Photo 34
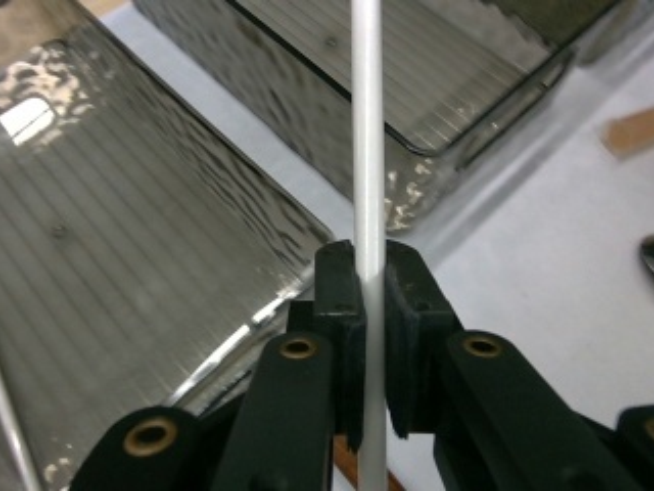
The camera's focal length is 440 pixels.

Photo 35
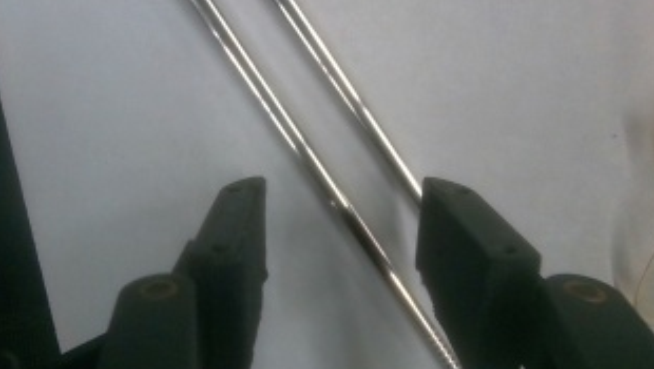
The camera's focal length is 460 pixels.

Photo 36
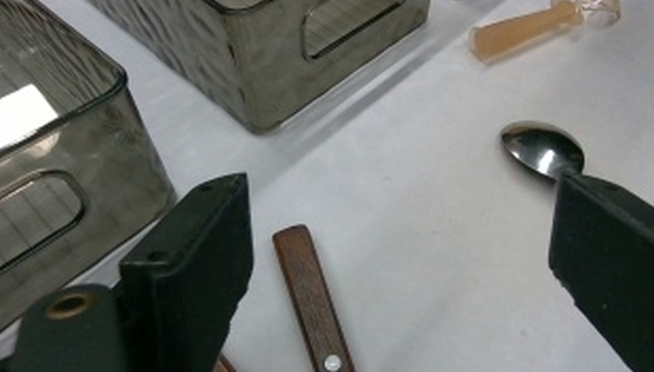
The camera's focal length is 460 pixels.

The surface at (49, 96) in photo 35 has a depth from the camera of 11cm.
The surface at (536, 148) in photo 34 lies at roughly 26cm from the camera.
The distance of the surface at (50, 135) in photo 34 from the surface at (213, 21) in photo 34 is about 12cm.
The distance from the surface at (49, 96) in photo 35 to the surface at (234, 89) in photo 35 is 5cm.
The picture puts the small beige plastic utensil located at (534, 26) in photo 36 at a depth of 28cm.
